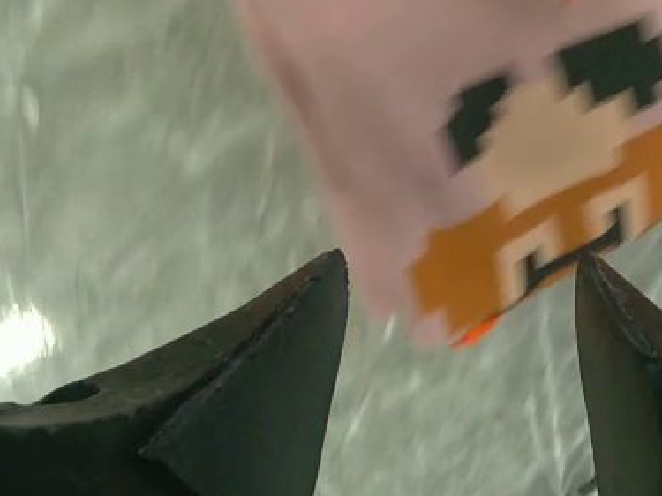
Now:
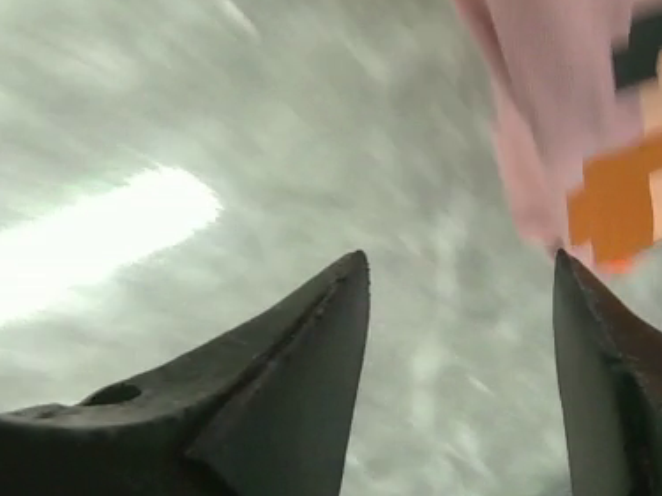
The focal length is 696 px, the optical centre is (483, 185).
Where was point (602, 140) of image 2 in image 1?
[441, 214]
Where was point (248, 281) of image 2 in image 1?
hidden
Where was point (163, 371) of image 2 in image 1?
on the gripper
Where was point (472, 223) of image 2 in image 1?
hidden
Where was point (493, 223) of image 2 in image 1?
hidden
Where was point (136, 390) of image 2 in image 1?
on the gripper
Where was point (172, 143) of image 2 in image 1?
out of view
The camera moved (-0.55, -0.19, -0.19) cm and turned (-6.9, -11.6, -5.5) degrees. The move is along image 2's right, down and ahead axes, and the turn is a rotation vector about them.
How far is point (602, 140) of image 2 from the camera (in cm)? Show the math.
Same point in image 1: (441, 214)
Lens distortion: small
Corrected for the turn = (441, 214) rotated by (6.9, 11.6, 5.5) degrees = (584, 132)
Parallax in x = 584 − 602 = -18 px
Pixels from centre = 584 − 483 = 101 px
Depth = (focal length × move right − pixels from centre × move ahead) / parallax = (696 × (-0.55) − 101 × (-0.19)) / (-18) = (-382.8 − (-19.19)) / (-18) = -363.61 / (-18) = 20.2 cm
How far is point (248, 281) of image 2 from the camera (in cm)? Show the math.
Same point in image 1: hidden, so can't triangulate
Estimated depth ≈ 26.8 cm
